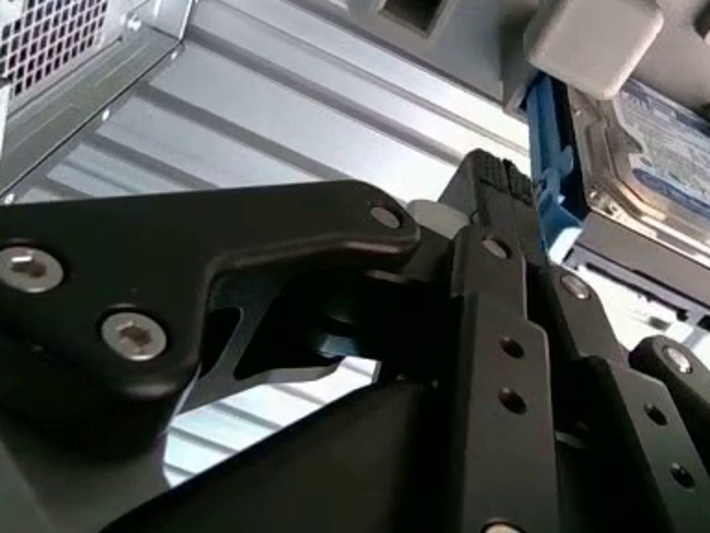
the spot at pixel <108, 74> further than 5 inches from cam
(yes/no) yes
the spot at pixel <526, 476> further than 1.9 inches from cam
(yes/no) yes
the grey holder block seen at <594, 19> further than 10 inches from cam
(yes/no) no
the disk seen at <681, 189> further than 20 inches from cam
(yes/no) no
